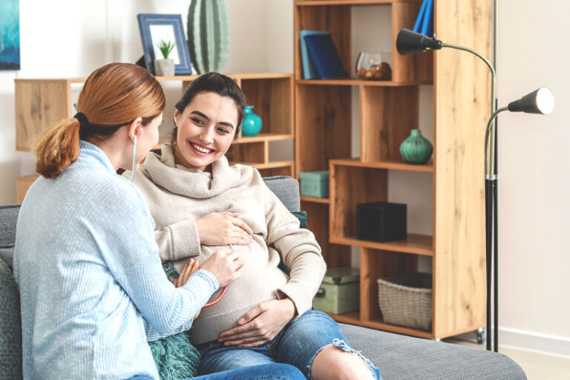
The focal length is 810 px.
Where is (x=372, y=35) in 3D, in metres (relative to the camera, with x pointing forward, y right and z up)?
(4.24, 0.46, 0.81)

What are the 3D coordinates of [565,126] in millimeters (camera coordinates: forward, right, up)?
(3588, 1252, 283)

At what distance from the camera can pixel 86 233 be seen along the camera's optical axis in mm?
1613

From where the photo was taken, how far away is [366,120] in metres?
3.90

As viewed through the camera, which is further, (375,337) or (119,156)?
(375,337)

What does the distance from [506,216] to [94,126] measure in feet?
8.25

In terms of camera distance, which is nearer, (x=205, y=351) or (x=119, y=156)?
(x=119, y=156)

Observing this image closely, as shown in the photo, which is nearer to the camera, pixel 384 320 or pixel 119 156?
pixel 119 156

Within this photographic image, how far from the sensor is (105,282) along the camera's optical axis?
1635 mm

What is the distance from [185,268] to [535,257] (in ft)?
7.00

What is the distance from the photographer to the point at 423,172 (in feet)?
13.6

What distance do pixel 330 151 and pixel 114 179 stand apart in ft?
9.16

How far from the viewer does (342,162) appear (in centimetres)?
400

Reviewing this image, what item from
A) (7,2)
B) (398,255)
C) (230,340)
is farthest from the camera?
(398,255)

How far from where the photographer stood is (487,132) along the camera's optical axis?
3.22 meters

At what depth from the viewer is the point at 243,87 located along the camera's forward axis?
4.38m

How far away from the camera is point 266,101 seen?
441cm

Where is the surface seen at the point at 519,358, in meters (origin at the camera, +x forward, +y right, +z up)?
(3.61, 1.05, -0.75)

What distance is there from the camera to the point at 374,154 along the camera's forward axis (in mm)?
3971

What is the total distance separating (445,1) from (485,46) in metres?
0.36

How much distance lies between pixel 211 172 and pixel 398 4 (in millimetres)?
1688

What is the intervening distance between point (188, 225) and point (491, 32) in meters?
2.16

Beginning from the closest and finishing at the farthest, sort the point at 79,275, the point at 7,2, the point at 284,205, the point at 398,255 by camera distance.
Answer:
the point at 79,275, the point at 284,205, the point at 7,2, the point at 398,255
